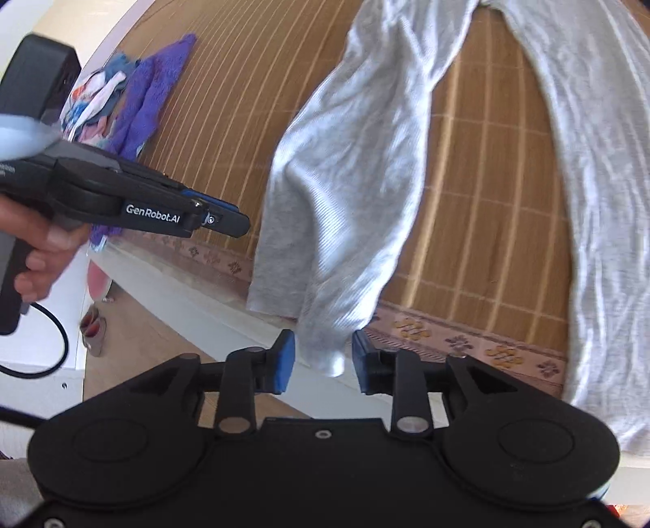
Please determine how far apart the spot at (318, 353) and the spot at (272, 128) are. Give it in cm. 21.8 cm
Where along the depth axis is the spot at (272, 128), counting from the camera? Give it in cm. 27.6 cm
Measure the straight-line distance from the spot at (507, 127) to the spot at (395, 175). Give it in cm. 10.4 cm
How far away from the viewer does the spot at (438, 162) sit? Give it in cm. 20.4 cm
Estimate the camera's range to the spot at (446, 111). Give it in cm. 20.5 cm
